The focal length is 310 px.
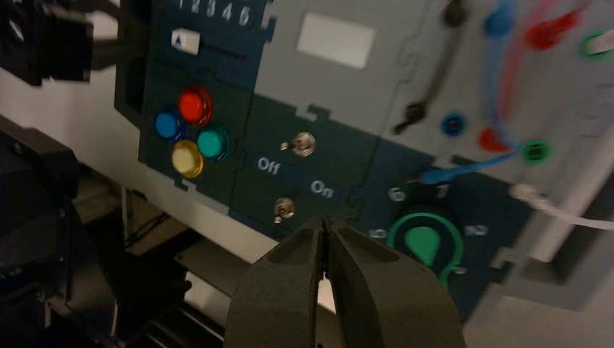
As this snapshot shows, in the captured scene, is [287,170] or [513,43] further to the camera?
[287,170]

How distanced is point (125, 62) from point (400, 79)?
0.247 metres

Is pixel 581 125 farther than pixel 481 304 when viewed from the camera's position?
No

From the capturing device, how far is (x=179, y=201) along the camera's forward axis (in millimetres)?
418

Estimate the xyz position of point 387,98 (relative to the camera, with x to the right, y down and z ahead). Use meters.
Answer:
(0.054, -0.051, 0.203)

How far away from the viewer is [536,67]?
16.9 cm

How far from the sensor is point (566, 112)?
16.8 cm

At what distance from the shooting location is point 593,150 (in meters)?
0.167

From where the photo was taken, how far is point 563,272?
19.3 centimetres

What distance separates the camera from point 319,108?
223 mm

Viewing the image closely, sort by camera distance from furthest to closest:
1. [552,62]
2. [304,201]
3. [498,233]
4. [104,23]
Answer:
[104,23] > [304,201] > [498,233] > [552,62]

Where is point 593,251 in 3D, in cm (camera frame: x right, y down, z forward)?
(16.8, 4.5, 17.8)

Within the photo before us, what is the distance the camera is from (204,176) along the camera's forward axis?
11.02 inches

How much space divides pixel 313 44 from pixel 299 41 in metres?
0.011

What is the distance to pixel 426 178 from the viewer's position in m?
0.188

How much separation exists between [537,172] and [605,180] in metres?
0.052

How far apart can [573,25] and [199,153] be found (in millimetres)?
262

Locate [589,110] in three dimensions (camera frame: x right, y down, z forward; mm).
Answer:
(153, -35, 164)

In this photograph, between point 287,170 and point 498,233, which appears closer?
point 498,233

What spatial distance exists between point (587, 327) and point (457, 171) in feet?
0.576

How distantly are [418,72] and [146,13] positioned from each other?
237 mm

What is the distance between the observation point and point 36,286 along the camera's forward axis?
36.6 centimetres

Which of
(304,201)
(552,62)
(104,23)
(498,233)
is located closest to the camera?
(552,62)
